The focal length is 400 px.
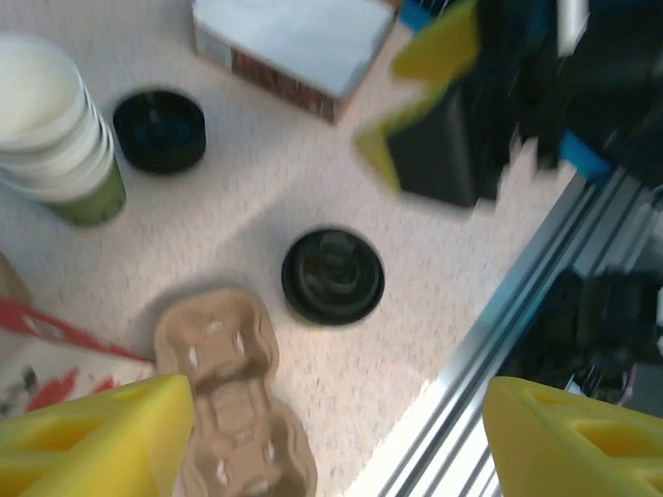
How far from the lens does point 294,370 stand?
413mm

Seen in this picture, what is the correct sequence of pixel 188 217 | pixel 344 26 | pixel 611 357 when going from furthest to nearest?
pixel 344 26 → pixel 188 217 → pixel 611 357

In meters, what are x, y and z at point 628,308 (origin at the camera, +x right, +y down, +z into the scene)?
(0.266, 0.054, 0.357)

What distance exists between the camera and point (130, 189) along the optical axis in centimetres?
44.1

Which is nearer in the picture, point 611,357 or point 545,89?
point 545,89

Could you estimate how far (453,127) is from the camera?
16.2cm

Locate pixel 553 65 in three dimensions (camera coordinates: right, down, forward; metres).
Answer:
(0.084, -0.069, 0.150)

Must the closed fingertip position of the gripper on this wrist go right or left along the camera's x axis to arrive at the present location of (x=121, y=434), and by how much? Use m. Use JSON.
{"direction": "left", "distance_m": 0.036}

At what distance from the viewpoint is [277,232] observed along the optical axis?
460mm

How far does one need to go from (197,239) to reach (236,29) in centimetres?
26.9

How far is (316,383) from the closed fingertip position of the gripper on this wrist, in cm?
33.7

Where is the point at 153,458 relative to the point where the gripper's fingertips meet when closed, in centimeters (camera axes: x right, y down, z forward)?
(-3.5, 0.6, -1.6)

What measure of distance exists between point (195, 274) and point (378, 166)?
0.293 m

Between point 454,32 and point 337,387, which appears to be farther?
point 337,387

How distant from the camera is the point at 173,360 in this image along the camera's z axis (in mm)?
355

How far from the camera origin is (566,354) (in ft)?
1.443

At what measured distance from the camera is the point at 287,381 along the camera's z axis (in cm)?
40.8

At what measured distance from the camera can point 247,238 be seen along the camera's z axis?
0.451m

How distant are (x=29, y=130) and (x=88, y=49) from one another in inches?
11.96

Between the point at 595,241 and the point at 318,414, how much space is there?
1.447ft

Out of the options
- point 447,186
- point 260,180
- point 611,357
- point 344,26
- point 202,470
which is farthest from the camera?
point 344,26

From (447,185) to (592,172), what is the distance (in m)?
0.552

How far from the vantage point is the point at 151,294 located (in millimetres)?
409

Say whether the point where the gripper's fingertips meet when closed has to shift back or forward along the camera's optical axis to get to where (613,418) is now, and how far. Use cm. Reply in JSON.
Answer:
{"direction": "back", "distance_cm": 2.4}

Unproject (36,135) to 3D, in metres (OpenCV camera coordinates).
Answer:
(-0.191, -0.073, 0.259)

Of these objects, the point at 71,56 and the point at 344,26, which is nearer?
the point at 71,56

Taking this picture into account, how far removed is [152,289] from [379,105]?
0.374 m
